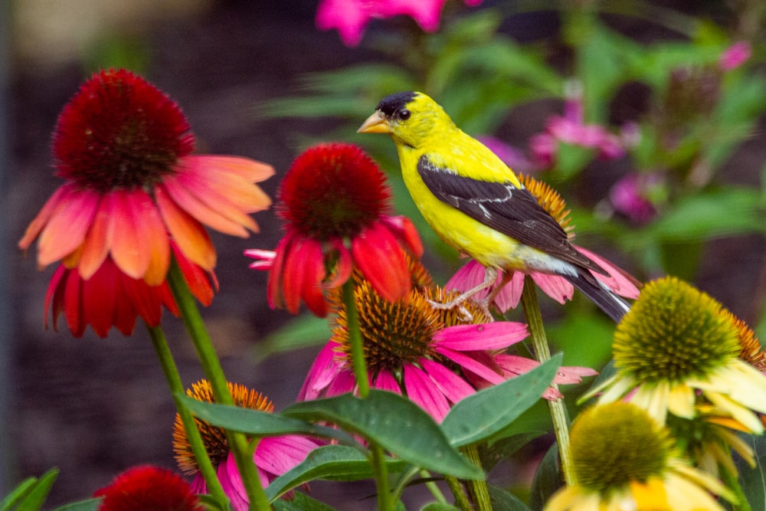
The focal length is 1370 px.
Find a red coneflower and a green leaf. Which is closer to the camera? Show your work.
Red coneflower: pixel (138, 187), depth ≈ 47.4 cm
Green leaf: pixel (391, 428), depth ≈ 42.4 cm
Depths: 42.4 < 47.4
Closer: green leaf
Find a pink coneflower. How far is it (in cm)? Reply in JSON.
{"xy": [420, 352], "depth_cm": 54.9}
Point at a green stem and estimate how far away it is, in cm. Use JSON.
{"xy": [541, 358], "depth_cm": 53.4}
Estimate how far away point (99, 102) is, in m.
0.482
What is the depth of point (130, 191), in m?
0.471
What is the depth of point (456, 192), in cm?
72.1
